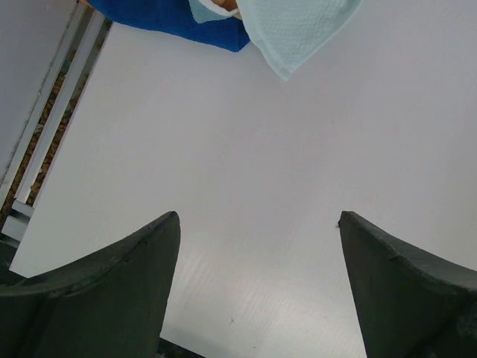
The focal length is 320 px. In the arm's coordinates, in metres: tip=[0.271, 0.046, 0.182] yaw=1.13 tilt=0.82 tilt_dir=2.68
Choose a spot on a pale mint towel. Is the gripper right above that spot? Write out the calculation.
Pale mint towel: pixel (299, 25)
Going straight down, the gripper lands at: (257, 187)
Offset right in the picture ≈ 0.040 m
Offset up in the picture ≈ 0.154 m
Picture right, in the arm's axes = (cos(yaw), sin(yaw)) = (cos(1.13), sin(1.13)) = (0.427, 0.904)
Picture up, in the arm's axes = (-sin(yaw), cos(yaw)) = (-0.904, 0.427)
Move = offset right × picture right + offset up × picture up = 0.040 × (0.427, 0.904) + 0.154 × (-0.904, 0.427) = (-0.122, 0.102) m
Target = tip + move = (0.271, 0.046) + (-0.122, 0.102) = (0.149, 0.148) m
Length of the move = √((-0.122)² + 0.102²) = 0.159 m
Lined up (within 0.02 m)? 0.159 ≥ 0.02, so no
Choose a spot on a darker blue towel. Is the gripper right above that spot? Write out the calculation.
Darker blue towel: pixel (168, 15)
Going straight down, the gripper lands at: (257, 187)
Offset right in the picture ≈ -0.079 m
Offset up in the picture ≈ 0.157 m
Picture right, in the arm's axes = (cos(yaw), sin(yaw)) = (cos(1.13), sin(1.13)) = (0.427, 0.904)
Picture up, in the arm's axes = (-sin(yaw), cos(yaw)) = (-0.904, 0.427)
Move = offset right × picture right + offset up × picture up = -0.079 × (0.427, 0.904) + 0.157 × (-0.904, 0.427) = (-0.176, -0.004) m
Target = tip + move = (0.271, 0.046) + (-0.176, -0.004) = (0.095, 0.042) m
Length of the move = √((-0.176)² + (-0.004)²) = 0.176 m
Lined up (within 0.02 m)? 0.176 ≥ 0.02, so no
